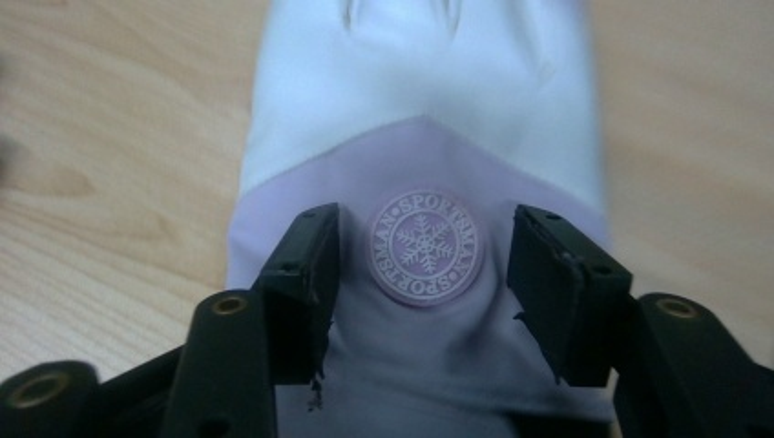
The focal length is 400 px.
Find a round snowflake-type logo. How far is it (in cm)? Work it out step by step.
Position in the image: (426, 245)
Edge pixels: (398, 197), (449, 298)
Span in the image = √((449 - 398)² + (298 - 197)²) = 113 px
Real span ≈ 3.3 cm
Distance from the camera = focal length · real span / span in the image = 400 · 3.3 / 113 = 11.7 cm
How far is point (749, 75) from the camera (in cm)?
15.3
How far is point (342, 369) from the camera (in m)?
0.10
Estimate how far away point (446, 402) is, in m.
0.10
